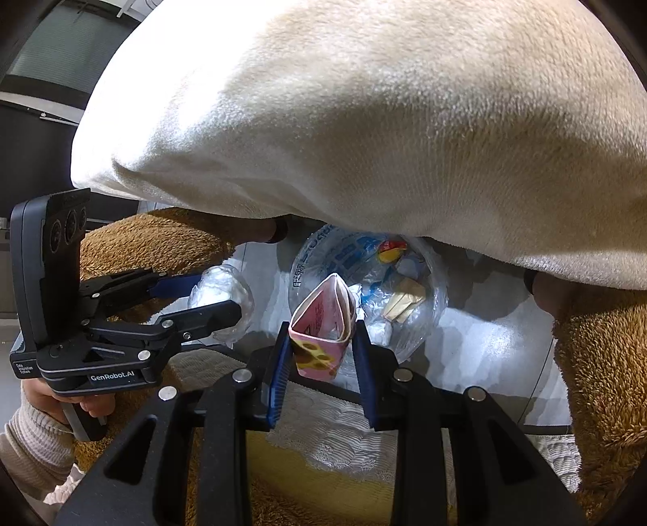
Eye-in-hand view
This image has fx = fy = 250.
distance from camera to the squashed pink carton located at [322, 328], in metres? 0.132 metres
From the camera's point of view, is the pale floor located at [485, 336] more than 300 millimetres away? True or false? true
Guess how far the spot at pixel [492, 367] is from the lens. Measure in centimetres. 37.1 centimetres
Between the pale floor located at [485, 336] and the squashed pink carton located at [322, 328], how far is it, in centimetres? 41.3 centimetres
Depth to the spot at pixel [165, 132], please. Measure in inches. 3.8 inches
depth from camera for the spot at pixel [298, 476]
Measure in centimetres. 21.6 centimetres
